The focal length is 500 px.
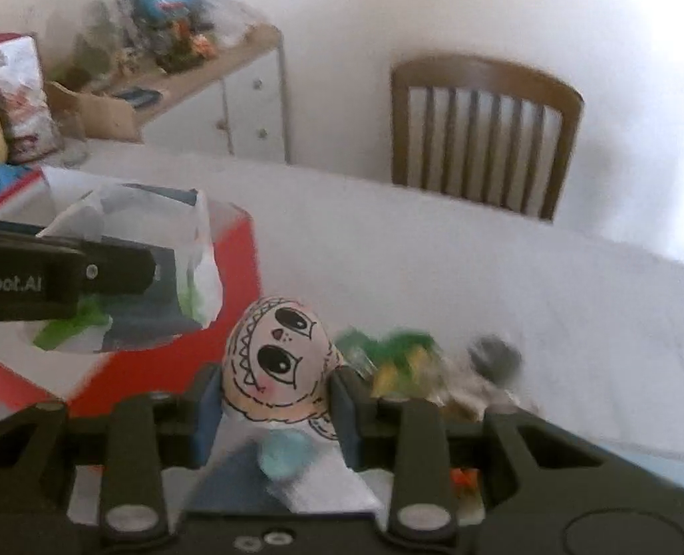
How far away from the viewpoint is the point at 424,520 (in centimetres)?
5.9

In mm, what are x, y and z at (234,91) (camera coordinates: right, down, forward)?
(-231, -412, 1022)

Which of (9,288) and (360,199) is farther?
(360,199)

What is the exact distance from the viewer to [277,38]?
114.9cm

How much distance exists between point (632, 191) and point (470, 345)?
0.993 metres

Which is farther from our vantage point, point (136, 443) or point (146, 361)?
point (146, 361)

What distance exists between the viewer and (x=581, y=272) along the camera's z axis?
0.488 meters

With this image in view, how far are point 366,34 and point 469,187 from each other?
45.2 centimetres

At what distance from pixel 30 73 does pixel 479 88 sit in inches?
35.48

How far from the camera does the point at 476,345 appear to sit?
1.251 feet

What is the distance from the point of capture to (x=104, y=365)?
0.253 meters

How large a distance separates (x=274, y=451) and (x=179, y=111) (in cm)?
72.8

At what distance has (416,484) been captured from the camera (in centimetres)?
6.8

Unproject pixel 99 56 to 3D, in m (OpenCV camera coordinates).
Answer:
(-0.498, -0.467, 0.873)

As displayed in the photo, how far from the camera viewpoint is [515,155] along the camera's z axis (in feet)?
3.632

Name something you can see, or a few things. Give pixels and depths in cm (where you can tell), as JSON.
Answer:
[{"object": "red box", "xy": [171, 372], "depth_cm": 32.0}, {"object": "pouch", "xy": [151, 232]}]

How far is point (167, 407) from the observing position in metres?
0.095

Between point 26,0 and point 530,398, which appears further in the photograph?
point 26,0
